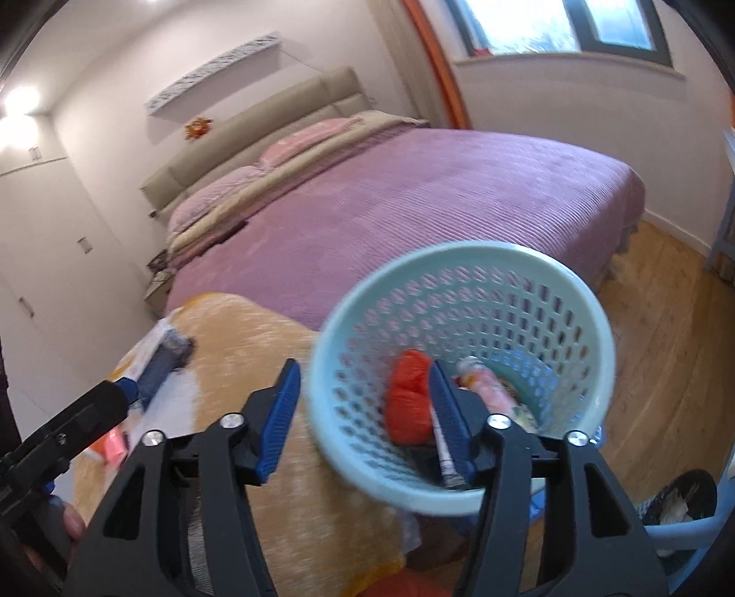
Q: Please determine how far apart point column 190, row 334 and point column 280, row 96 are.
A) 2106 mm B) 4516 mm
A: A)
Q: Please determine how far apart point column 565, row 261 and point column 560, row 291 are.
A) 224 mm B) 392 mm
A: B)
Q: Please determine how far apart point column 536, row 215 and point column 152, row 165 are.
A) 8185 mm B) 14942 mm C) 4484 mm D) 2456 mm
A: D)
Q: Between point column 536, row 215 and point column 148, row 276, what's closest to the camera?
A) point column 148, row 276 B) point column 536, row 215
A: B)
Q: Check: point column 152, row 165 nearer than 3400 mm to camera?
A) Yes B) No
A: A)
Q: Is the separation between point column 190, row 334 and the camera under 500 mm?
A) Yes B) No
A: A)
